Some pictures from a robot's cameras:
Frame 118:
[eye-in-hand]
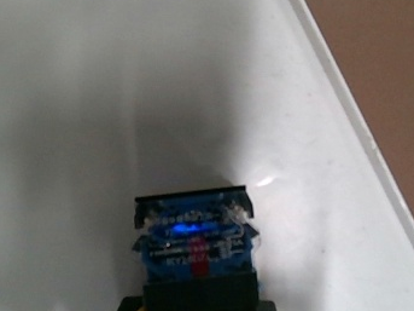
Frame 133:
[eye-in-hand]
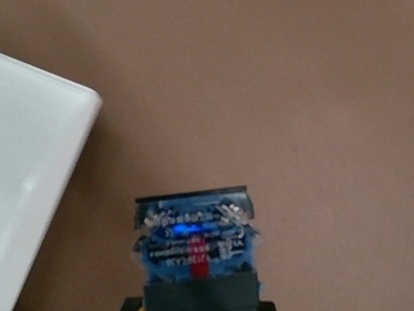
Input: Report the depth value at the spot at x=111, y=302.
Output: about 45.7 cm
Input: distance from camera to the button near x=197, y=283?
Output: about 13.1 cm
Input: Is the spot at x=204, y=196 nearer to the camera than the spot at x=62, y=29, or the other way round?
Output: the spot at x=204, y=196
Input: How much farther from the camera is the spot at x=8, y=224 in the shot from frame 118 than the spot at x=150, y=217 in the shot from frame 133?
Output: 2.6 cm
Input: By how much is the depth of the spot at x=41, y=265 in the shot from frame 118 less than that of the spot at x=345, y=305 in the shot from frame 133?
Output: 27.7 cm
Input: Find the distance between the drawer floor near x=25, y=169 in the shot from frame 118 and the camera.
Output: about 16.5 cm
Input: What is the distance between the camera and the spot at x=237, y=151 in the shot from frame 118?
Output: about 16.5 cm
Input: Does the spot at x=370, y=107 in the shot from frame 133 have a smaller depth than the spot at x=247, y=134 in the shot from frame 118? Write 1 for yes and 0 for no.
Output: 0
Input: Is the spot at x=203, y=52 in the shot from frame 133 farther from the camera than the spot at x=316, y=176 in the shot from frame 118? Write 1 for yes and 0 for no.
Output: 1
